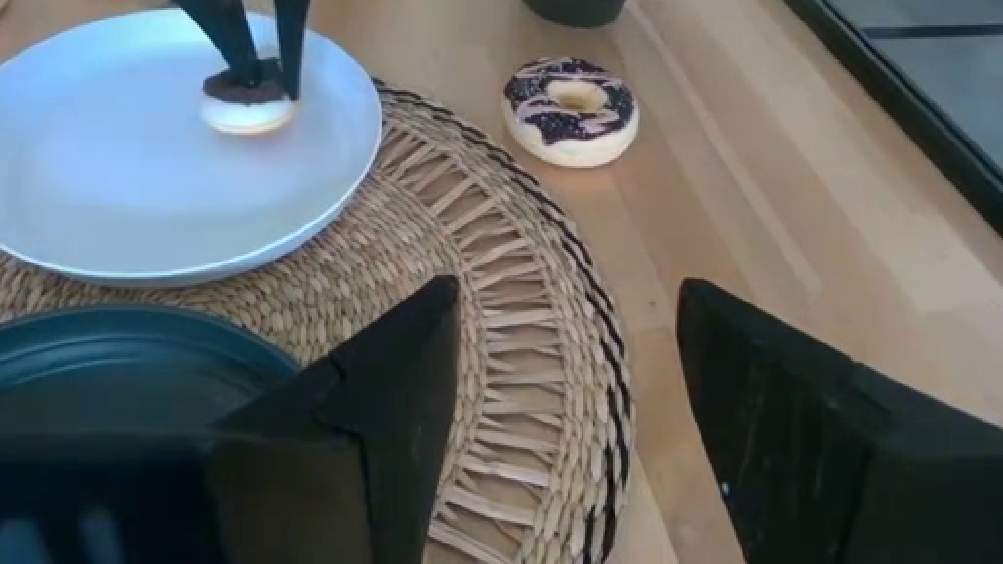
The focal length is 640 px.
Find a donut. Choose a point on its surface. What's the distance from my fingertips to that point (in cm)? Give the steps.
Where the fingertips would meet: pixel (577, 322), depth ≈ 10.9 cm
Donut: pixel (568, 108), depth ≈ 37.3 cm
Ahead = object depth - fingertip depth = 37.3 - 10.9 = 26.4 cm
Right of the fingertips ≈ 2.1 cm
Down from the fingertips ≈ -8.1 cm
Distance = √(ahead² + right² + down²) = √(26.4² + 2.1² + (-8.1)²) = 27.7 cm
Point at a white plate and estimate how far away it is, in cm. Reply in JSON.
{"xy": [121, 196], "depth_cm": 30.6}
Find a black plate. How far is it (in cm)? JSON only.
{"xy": [92, 369], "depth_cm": 23.2}
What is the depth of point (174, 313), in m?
0.239
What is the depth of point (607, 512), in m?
0.248
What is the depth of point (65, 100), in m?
0.335
